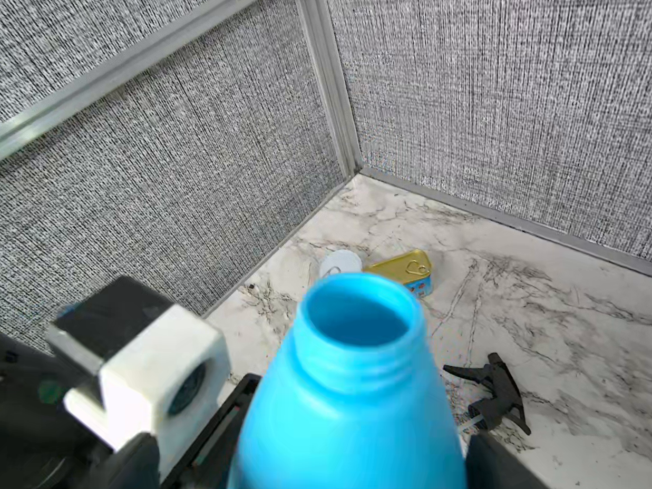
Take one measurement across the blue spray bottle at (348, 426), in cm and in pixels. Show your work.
Real size ~ 5.2 cm
Edge pixels: (243, 427), (454, 425)
Size in the image = sqrt((454 - 243)**2 + (427 - 425)**2) = 211 px
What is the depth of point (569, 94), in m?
0.450
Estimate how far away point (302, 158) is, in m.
0.772
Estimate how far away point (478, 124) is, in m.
0.566
